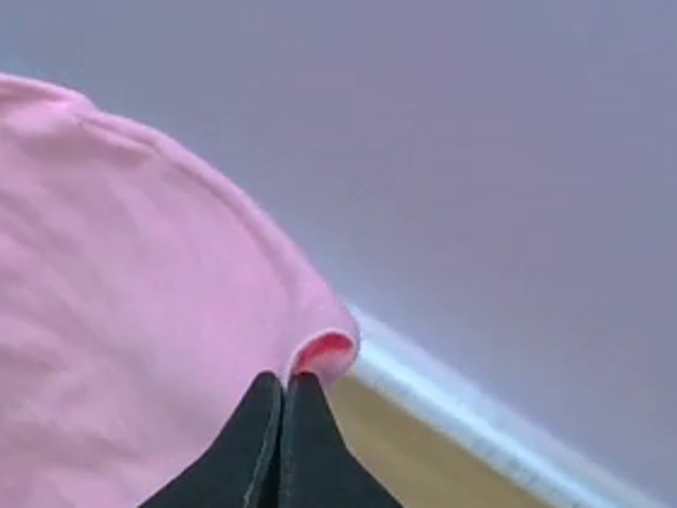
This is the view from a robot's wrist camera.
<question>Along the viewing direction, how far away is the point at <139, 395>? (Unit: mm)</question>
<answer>222 millimeters.</answer>
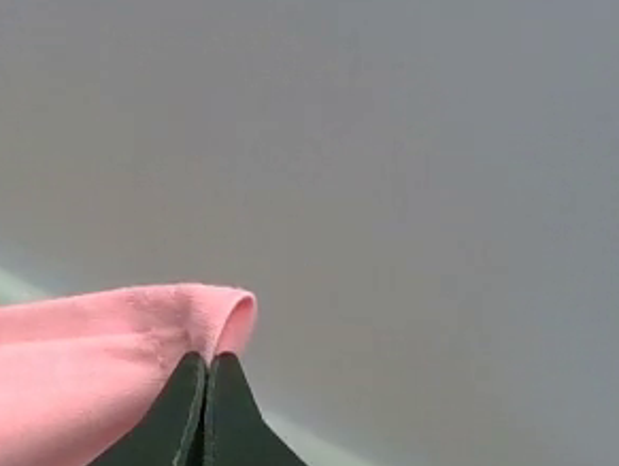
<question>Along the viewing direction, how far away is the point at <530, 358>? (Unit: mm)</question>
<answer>682 millimeters.</answer>
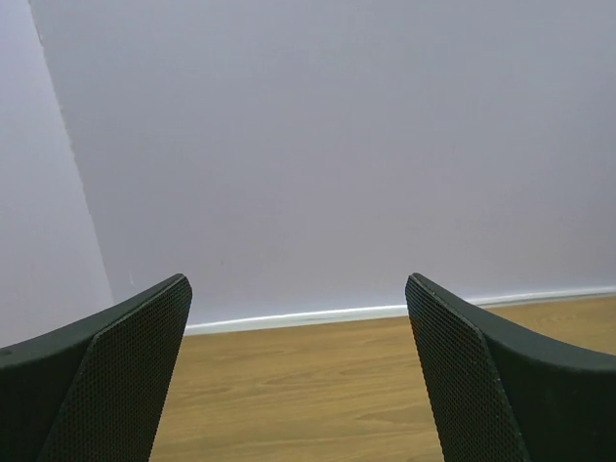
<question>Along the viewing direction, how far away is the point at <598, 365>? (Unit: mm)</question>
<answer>60 millimeters.</answer>
